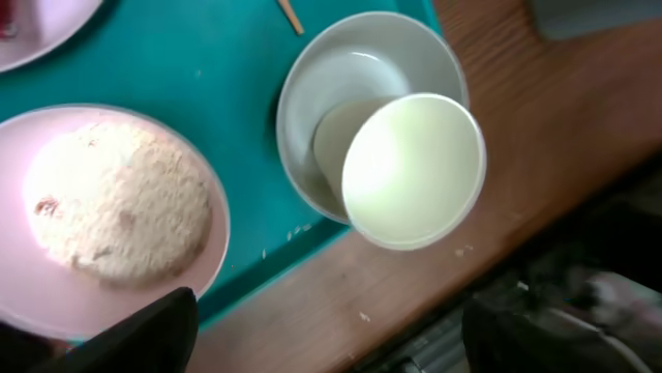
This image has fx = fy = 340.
Splitting the image down the middle, would the left piece hold more or less of the smaller white dish at (43, 285) than the right piece? Format: JSON Answer: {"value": "more"}
If this image is rotated 90 degrees clockwise, would the small white cup at (415, 170) end up above or below the gripper? Format: JSON Answer: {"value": "below"}
